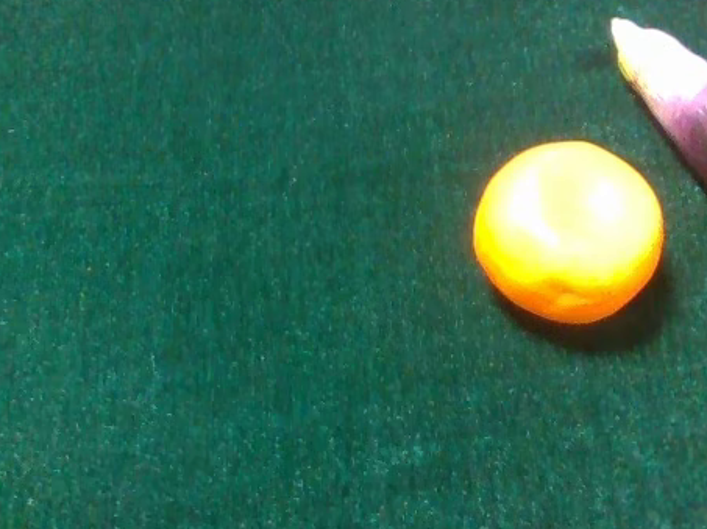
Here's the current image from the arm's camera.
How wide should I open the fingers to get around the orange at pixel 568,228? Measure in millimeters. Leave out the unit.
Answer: 60
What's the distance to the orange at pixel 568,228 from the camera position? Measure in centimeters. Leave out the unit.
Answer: 30.3
